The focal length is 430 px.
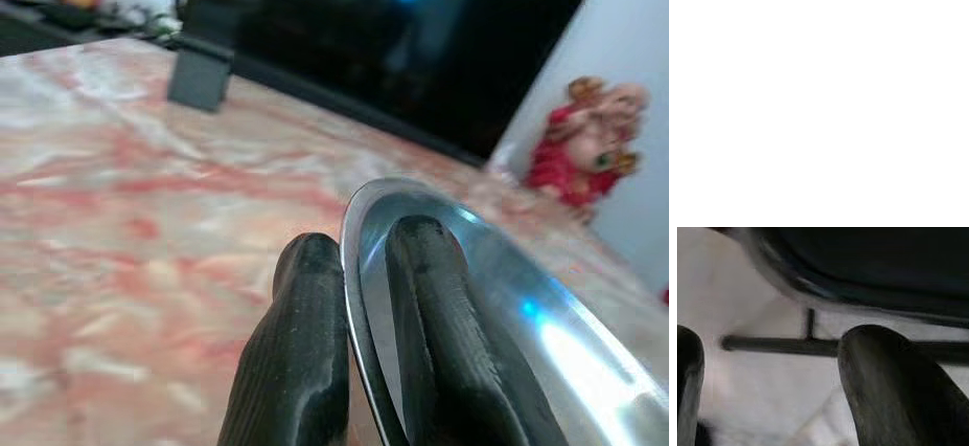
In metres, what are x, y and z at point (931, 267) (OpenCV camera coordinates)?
(0.062, -0.041, 0.261)

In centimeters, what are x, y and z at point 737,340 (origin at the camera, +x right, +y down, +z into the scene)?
(-12.2, 0.6, 59.8)

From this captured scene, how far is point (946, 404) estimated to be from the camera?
73mm

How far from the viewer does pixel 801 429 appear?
652 millimetres

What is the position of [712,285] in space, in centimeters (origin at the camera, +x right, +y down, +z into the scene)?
(-16.7, -7.7, 62.4)

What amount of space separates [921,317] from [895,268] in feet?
0.113

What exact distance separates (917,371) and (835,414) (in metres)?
0.592

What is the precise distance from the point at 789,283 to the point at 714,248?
0.414 metres

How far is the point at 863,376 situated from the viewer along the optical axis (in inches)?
3.59

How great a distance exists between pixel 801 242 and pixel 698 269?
41.5cm

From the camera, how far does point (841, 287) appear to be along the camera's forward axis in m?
0.253

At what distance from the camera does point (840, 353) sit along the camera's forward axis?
0.345 feet

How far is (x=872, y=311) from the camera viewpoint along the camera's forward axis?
26.5cm

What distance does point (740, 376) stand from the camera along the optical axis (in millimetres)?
635

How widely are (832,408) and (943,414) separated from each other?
0.598 meters

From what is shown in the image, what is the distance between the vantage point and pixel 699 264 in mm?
619

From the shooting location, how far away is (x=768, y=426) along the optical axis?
0.643 metres

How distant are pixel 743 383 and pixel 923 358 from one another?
57.2 centimetres
